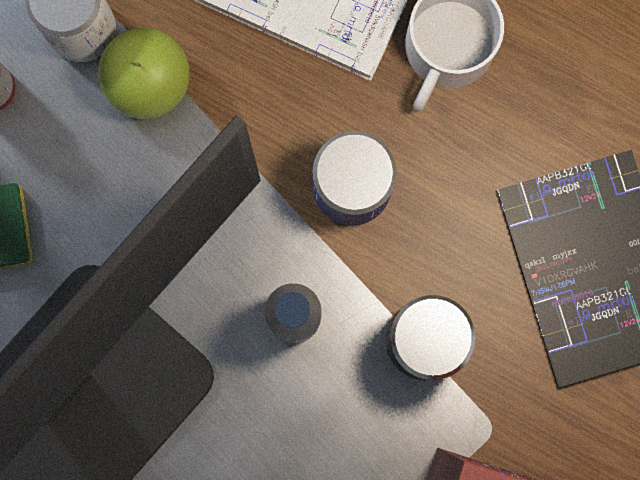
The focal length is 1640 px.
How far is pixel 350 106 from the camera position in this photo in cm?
155.7

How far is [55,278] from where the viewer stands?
5.057ft

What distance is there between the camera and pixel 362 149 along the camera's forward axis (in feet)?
4.732

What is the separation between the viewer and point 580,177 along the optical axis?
1.540 meters

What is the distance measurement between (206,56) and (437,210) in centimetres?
26.3

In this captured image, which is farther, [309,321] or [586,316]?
[586,316]

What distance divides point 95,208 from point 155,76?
148 mm

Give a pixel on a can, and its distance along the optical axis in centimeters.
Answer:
(353, 177), 144.0 centimeters

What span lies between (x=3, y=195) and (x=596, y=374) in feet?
1.882

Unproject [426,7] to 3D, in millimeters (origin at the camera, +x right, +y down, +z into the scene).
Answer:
(100, -219, 1551)

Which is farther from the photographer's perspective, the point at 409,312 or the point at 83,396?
the point at 83,396

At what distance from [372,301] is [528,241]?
15.6cm

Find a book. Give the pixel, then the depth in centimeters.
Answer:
(581, 263), 153.3 centimeters

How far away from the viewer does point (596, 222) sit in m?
1.536

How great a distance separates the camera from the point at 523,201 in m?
1.538

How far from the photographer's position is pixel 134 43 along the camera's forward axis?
1487 mm

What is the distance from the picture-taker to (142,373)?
152.4 centimetres

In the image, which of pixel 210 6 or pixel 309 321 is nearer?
pixel 309 321

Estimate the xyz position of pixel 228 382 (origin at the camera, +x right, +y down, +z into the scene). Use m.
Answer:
(-0.085, 0.133, 1.534)
